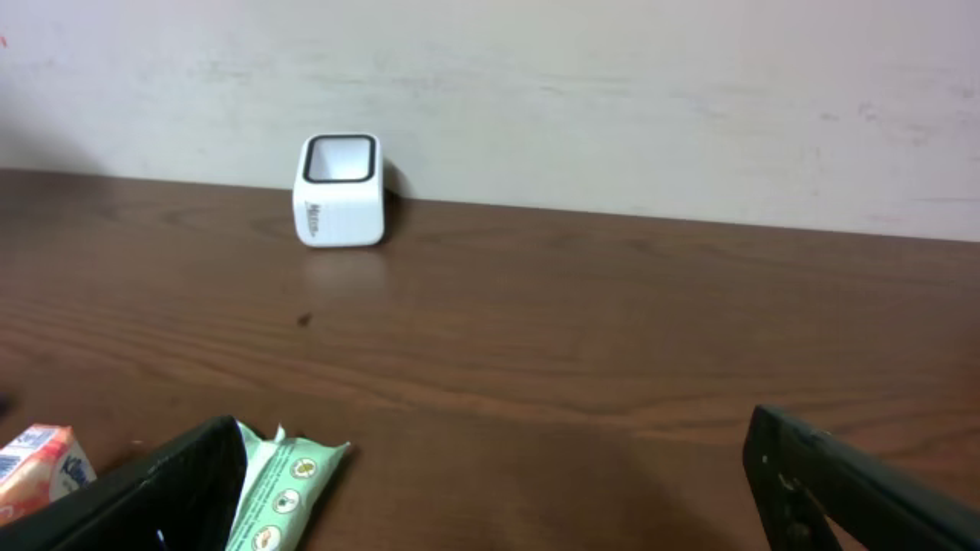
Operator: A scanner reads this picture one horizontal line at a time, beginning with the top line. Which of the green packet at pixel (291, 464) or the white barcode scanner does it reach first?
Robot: the white barcode scanner
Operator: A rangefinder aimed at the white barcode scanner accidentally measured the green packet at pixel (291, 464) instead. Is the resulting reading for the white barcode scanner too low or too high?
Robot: too low
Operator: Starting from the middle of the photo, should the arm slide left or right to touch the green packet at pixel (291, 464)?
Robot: left
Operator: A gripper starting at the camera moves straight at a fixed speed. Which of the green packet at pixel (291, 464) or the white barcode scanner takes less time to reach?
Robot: the green packet
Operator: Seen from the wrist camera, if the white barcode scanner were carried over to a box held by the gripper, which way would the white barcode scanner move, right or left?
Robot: right
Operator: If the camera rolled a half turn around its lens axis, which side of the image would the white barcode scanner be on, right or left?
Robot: right
